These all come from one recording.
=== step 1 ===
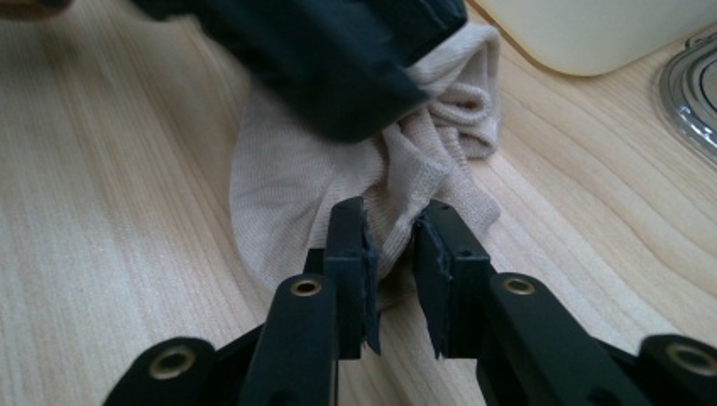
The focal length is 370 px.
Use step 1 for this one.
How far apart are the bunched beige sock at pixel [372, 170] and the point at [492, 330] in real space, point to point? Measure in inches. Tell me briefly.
My estimate is 2.1 inches.
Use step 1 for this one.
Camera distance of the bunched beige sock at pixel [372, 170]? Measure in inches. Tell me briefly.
That's 3.9 inches.
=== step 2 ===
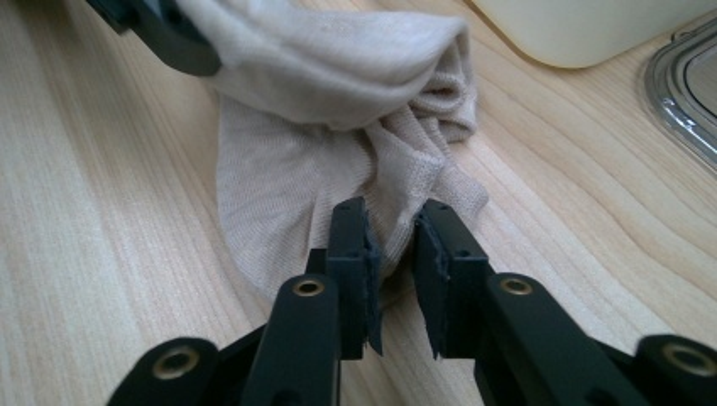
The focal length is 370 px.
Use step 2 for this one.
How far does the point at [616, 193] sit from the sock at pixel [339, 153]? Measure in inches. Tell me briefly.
They're about 4.0 inches apart.
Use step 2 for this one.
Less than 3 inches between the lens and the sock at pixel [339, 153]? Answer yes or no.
No.
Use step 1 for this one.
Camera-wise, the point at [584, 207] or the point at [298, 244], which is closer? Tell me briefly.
the point at [298, 244]
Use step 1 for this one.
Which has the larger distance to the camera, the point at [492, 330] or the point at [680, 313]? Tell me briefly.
The point at [680, 313] is the more distant one.
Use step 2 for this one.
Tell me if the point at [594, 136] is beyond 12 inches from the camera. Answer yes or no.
No.
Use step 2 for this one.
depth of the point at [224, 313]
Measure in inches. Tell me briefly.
Maybe 4.2 inches.
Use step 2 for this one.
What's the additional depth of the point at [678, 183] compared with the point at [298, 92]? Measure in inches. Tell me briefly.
It's 1.8 inches farther away.
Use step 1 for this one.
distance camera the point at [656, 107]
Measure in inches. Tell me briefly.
The depth is 5.8 inches.
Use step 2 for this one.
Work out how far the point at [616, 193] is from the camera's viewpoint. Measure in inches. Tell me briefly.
The depth is 5.1 inches.
